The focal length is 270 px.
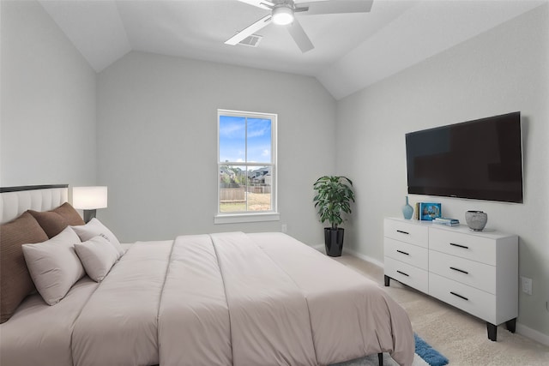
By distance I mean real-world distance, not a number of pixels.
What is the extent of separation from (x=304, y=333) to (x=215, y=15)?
9.80 ft

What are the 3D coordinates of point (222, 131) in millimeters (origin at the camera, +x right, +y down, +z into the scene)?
(-793, -787, 4152)

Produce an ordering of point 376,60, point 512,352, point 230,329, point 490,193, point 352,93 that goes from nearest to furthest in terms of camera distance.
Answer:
point 230,329, point 512,352, point 490,193, point 376,60, point 352,93

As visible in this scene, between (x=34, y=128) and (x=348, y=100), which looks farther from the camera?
(x=348, y=100)

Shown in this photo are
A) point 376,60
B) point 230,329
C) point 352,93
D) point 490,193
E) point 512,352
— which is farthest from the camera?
point 352,93

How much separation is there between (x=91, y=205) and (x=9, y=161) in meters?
0.99

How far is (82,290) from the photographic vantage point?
1.57m

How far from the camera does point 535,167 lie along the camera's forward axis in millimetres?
2129

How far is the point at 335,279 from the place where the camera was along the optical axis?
1.73 metres

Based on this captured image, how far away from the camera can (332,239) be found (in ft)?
14.0

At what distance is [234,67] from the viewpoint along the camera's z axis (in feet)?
13.3

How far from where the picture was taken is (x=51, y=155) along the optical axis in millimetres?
2355

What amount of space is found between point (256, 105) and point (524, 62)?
3062 mm

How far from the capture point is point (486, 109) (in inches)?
97.7

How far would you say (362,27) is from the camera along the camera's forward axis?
306 cm

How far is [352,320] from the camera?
1.53 meters

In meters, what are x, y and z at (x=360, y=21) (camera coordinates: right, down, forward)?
(0.94, -1.75, 2.96)

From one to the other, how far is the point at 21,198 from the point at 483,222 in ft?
11.5

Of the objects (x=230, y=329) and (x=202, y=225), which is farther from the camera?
(x=202, y=225)

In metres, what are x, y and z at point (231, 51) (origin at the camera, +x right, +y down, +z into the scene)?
(-0.58, -1.75, 3.63)

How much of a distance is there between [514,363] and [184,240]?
267 cm

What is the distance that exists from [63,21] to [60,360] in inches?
106

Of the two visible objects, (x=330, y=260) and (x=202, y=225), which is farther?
(x=202, y=225)
